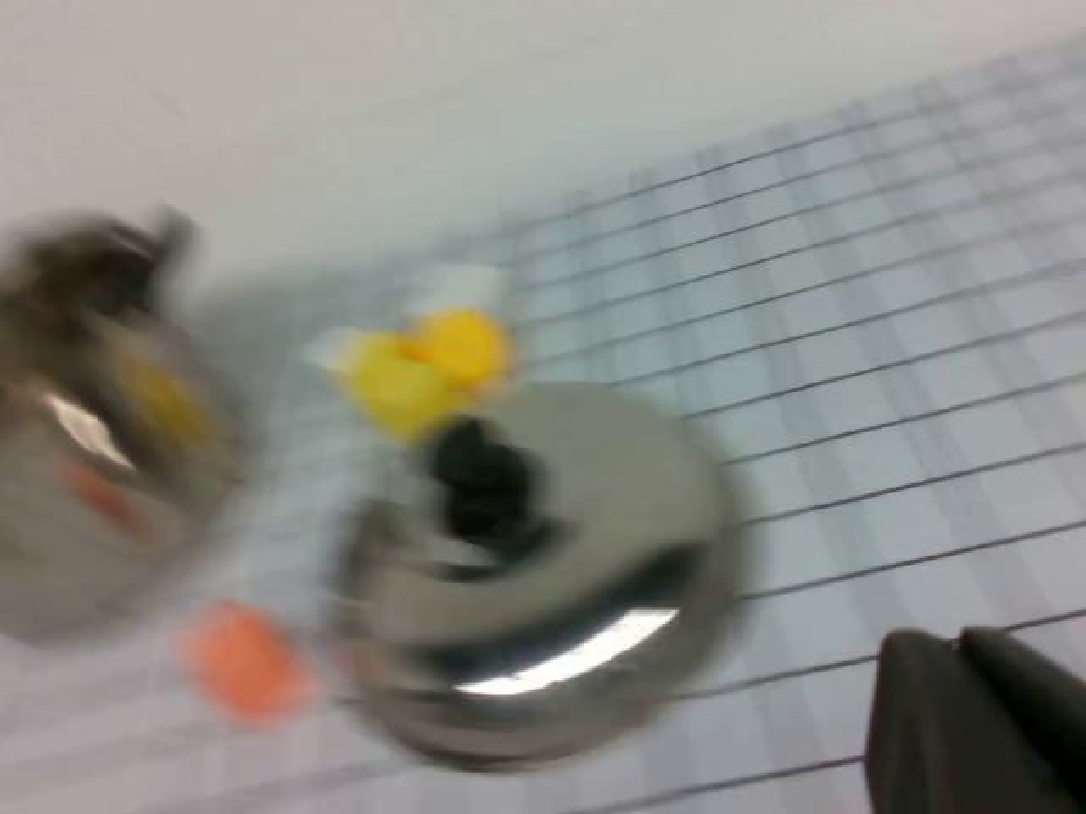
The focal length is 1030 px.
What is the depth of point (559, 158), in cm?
73.9
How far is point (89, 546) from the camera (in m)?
0.549
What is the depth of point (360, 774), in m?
0.447
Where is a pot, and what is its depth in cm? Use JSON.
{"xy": [94, 460], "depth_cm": 53.5}
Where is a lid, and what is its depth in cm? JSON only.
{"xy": [543, 579], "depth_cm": 43.5}
